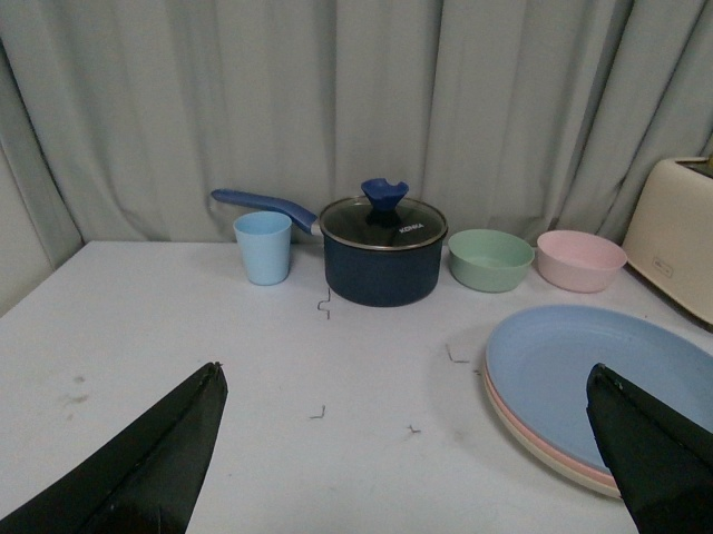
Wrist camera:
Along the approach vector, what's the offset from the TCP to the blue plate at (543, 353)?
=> Looks like 297 millimeters.
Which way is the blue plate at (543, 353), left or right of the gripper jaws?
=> For the blue plate at (543, 353), it's right.
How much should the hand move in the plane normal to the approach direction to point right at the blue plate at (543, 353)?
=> Move the gripper 195 millimeters right and 247 millimeters down.
